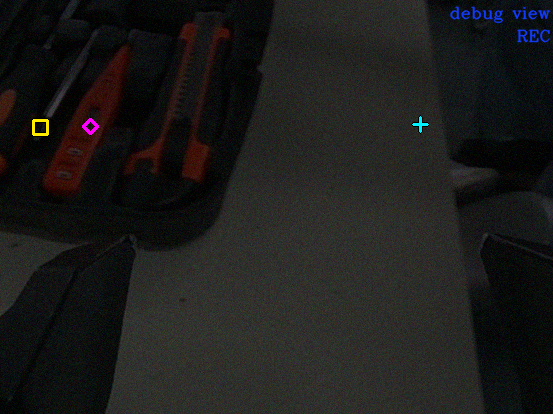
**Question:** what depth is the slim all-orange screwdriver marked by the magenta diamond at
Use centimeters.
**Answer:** 24.9 centimetres, roughly.

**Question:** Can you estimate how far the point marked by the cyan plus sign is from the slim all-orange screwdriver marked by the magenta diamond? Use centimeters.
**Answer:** That's roughly 17.9 centimetres.

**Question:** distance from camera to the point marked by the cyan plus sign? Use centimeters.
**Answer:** Estimated at 30.2 centimetres.

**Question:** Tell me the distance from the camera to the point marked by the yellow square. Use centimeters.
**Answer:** 25.0 centimetres, roughly.

